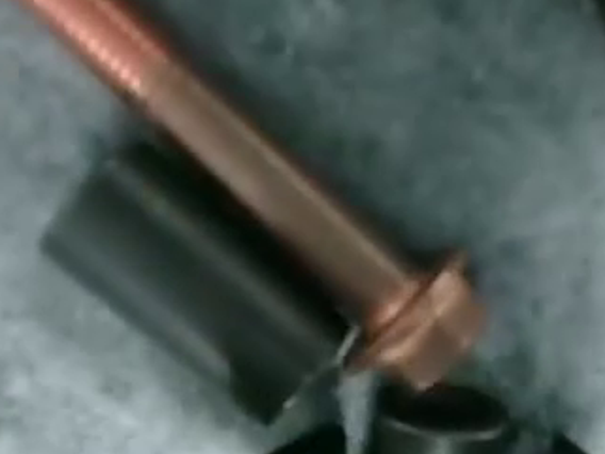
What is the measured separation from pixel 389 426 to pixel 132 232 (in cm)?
3.9

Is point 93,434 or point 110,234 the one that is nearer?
point 110,234

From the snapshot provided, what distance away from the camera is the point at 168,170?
0.329ft

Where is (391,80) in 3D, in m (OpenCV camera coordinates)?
(0.011, -0.018, 0.104)

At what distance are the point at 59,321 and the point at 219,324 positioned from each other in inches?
1.08

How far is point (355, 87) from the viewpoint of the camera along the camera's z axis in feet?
0.342

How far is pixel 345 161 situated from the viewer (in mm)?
107

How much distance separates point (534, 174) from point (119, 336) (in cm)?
5.8

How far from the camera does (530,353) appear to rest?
110 mm

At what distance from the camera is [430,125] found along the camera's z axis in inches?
4.10

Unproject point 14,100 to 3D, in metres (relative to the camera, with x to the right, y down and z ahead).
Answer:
(-0.034, -0.015, 0.109)

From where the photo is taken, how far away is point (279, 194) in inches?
3.93

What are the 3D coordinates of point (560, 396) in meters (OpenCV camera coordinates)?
(0.035, 0.023, 0.111)

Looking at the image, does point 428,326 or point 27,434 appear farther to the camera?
point 27,434

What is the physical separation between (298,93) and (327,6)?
1.1 centimetres

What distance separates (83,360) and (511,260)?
0.191 feet

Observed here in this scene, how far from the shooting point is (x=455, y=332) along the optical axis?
101mm

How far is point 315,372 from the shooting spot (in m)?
0.100

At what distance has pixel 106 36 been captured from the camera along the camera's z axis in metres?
0.100
